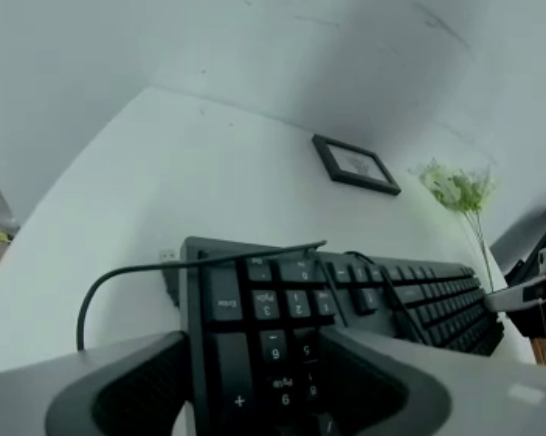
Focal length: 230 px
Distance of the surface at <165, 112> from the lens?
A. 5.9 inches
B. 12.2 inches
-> B
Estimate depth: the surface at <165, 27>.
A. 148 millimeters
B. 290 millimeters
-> B
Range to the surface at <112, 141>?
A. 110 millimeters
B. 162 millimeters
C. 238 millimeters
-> C
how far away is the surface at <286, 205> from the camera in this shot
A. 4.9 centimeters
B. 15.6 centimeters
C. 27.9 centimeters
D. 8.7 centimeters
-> C
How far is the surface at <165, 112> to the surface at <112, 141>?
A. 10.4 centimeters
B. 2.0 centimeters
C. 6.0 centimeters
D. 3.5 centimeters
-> A
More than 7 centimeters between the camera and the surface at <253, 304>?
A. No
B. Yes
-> B
